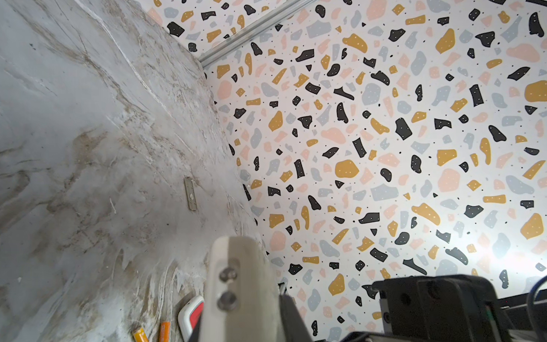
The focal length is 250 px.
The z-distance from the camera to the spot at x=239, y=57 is 81.9 cm.
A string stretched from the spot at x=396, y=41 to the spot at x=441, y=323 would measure 79.3 cm.
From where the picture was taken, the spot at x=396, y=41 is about 75.2 cm away.
